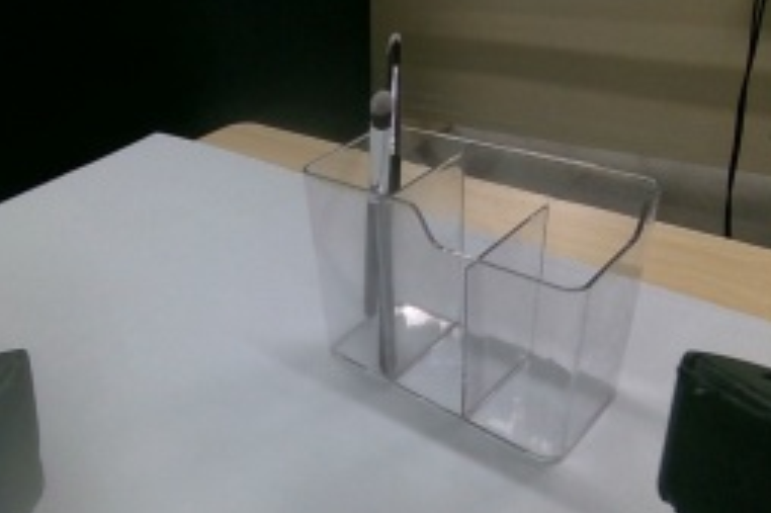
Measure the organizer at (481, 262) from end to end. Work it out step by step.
Actual size ≈ 13.3 cm
Edge pixels: (316, 258), (631, 326)
Size in pixels = √((631 - 316)² + (326 - 258)²) = 322 px
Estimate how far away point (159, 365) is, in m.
0.350
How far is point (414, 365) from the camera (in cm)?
29.4
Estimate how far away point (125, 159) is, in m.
0.600
